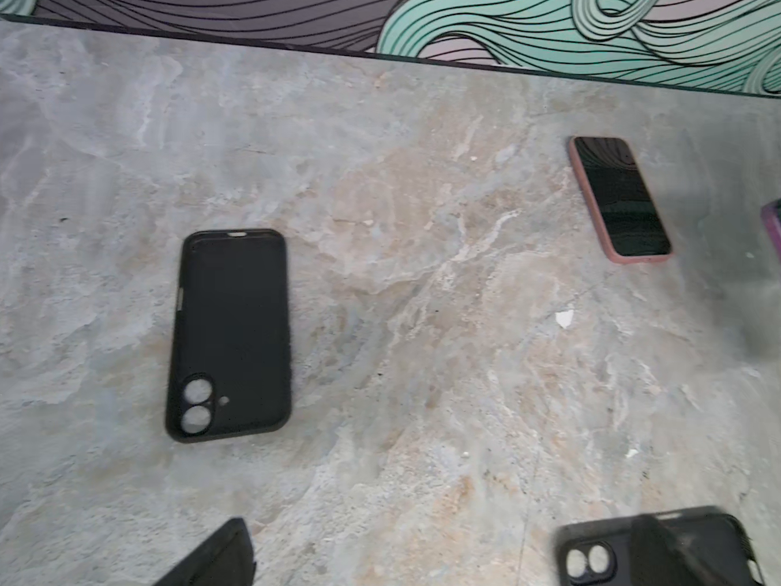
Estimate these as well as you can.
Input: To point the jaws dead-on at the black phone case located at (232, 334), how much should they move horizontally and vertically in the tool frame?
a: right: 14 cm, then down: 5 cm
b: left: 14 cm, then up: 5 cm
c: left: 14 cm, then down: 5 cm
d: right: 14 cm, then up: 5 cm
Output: c
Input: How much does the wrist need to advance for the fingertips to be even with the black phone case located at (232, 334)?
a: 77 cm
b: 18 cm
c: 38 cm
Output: b
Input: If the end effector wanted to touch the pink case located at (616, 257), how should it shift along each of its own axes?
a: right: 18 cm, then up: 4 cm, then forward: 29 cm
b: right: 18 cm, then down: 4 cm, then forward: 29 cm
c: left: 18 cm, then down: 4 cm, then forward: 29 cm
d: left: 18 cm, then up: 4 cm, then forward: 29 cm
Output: b
